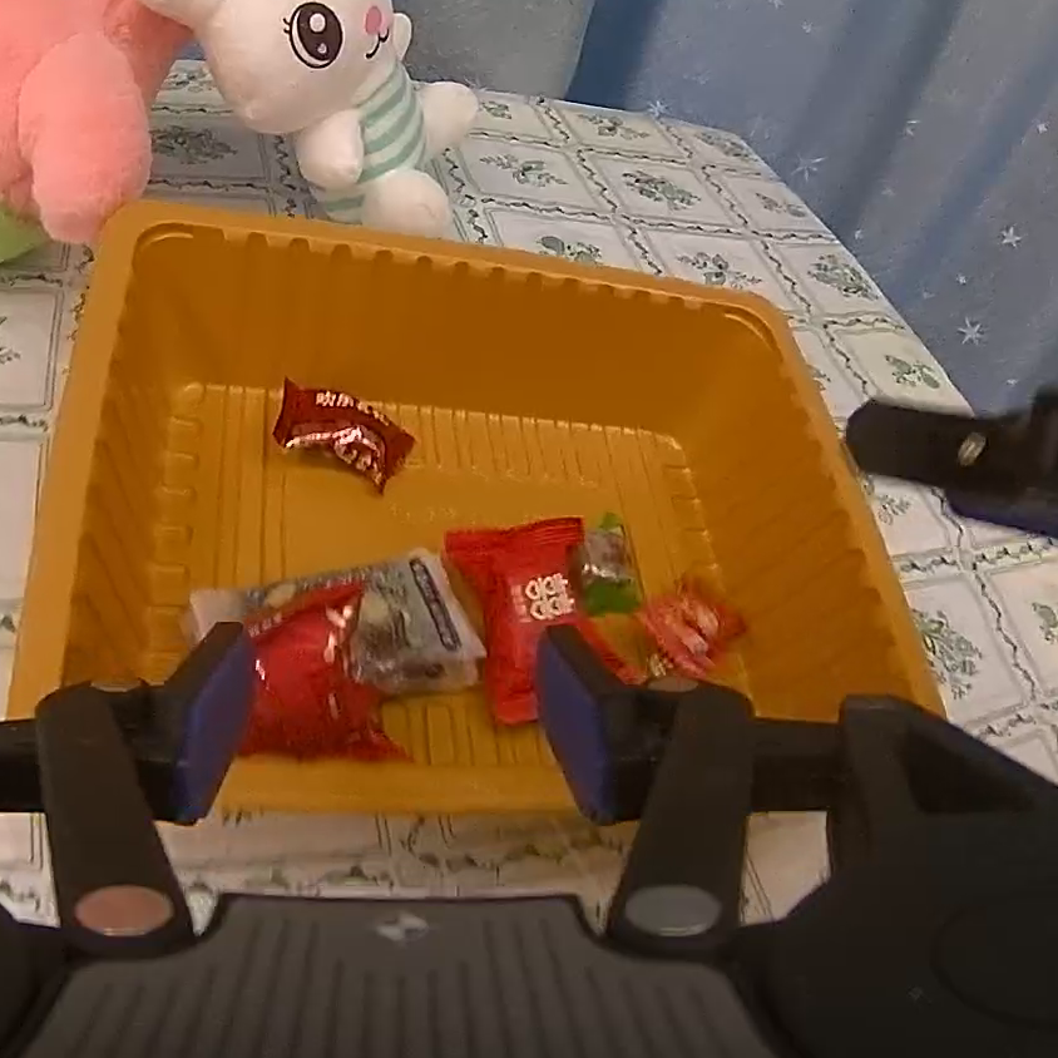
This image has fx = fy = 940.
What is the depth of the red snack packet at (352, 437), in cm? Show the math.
Physical size ≈ 4.9 cm
Edge pixels: (282, 405), (403, 461)
Apparent size = √((403 - 282)² + (461 - 405)²) = 133 px
Distance = focal length · physical size / apparent size = 940 · 4.9 / 133 = 34.6 cm
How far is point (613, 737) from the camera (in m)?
0.097
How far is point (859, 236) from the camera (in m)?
0.803
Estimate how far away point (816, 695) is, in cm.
29.1
